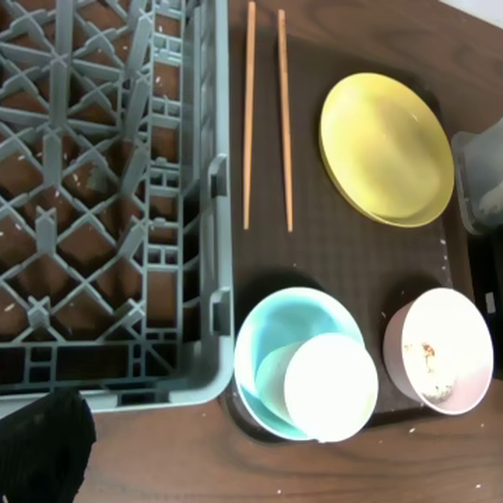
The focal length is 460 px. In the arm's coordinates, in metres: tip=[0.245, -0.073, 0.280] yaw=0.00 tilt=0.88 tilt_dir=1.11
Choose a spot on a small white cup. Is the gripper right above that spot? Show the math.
Small white cup: at (316, 375)
Going straight down, the gripper lands at: (137, 400)
Offset right in the picture ≈ 0.121 m
Offset up in the picture ≈ 0.018 m
Picture right, in the arm's axes = (cos(yaw), sin(yaw)) = (cos(0.00), sin(0.00)) = (1.000, 0.000)
Picture up, in the arm's axes = (-sin(yaw), cos(yaw)) = (0.000, 1.000)
Move = offset right × picture right + offset up × picture up = 0.121 × (1.000, 0.000) + 0.018 × (0.000, 1.000) = (0.121, 0.018) m
Target = tip + move = (0.245, -0.073) + (0.121, 0.018) = (0.366, -0.055) m
Distance to move = √(0.121² + 0.018²) = 0.122 m
Lined up (within 0.02 m)? 0.122 ≥ 0.02, so no
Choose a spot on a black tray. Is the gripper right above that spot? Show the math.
Black tray: at (375, 263)
Going straight down, the gripper lands at: (137, 400)
Offset right in the picture ≈ 0.241 m
Offset up in the picture ≈ 0.138 m
Picture right, in the arm's axes = (cos(yaw), sin(yaw)) = (cos(0.00), sin(0.00)) = (1.000, 0.000)
Picture up, in the arm's axes = (-sin(yaw), cos(yaw)) = (0.000, 1.000)
Move = offset right × picture right + offset up × picture up = 0.241 × (1.000, 0.000) + 0.138 × (0.000, 1.000) = (0.241, 0.138) m
Target = tip + move = (0.245, -0.073) + (0.241, 0.138) = (0.486, 0.065) m
Distance to move = √(0.241² + 0.138²) = 0.278 m
Lined up (within 0.02 m)? 0.278 ≥ 0.02, so no
